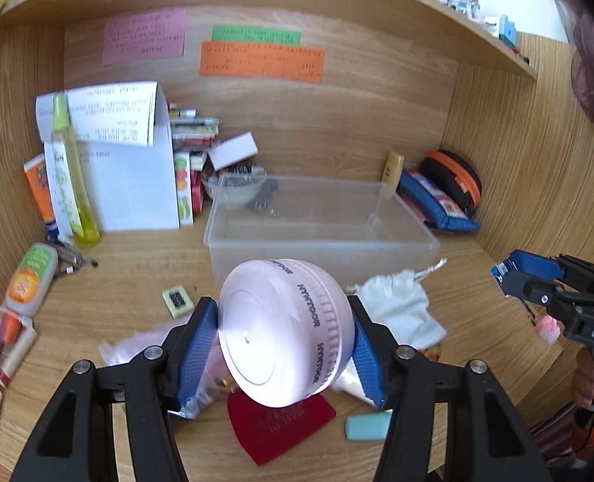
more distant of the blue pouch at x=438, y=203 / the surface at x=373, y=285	The blue pouch at x=438, y=203.
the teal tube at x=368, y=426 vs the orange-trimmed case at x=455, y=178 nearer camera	The teal tube.
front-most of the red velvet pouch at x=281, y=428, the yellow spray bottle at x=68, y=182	The red velvet pouch.
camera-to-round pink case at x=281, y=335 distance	0.080 m.
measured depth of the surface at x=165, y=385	0.061 m.
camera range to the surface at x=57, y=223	0.268 m.
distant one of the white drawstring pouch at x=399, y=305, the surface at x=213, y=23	The surface at x=213, y=23.
